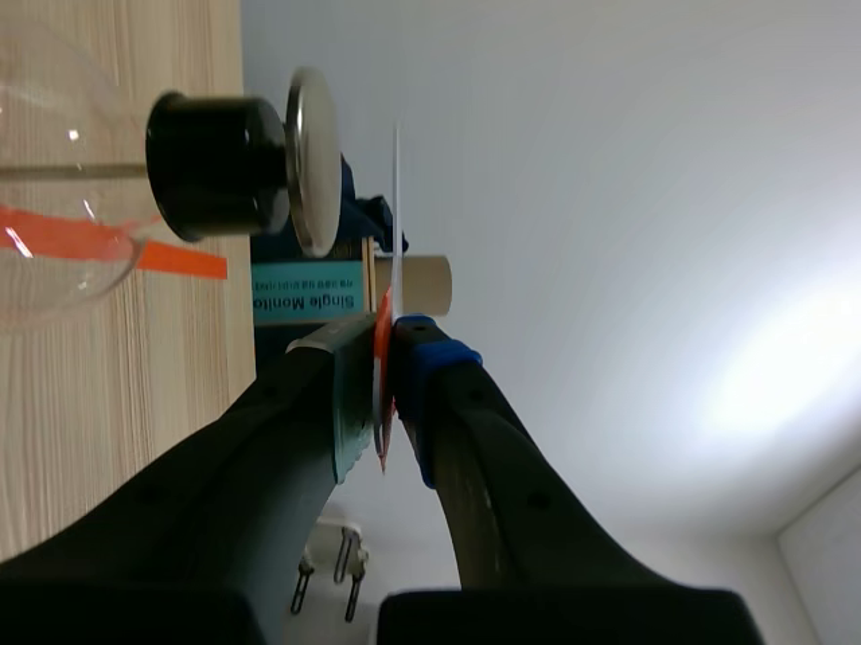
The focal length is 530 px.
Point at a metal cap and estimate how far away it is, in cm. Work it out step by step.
Pixel: (312, 147)
Opposite edges: (308, 68), (318, 255)
Size in pixels = √((318 - 308)² + (255 - 68)²) = 187 px
Actual size ≈ 4.8 cm
Distance from the camera = focal length · actual size / size in pixels = 530 · 4.8 / 187 = 13.6 cm
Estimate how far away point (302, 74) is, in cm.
13.2
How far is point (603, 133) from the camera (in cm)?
104.4
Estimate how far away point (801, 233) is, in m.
1.214
